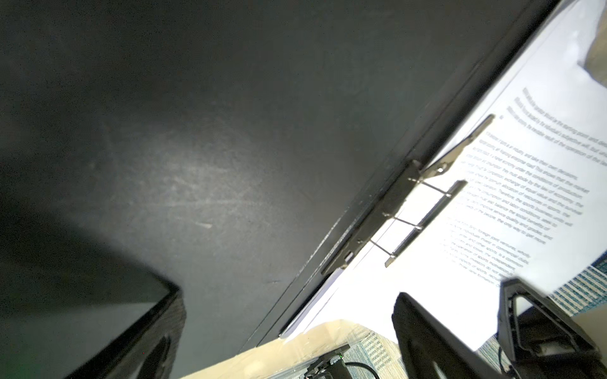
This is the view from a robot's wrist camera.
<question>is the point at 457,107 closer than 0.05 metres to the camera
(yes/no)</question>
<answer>No.</answer>
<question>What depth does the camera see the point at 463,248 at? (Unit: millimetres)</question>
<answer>200 millimetres.</answer>
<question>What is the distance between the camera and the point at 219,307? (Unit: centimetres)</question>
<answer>11.6 centimetres.</answer>
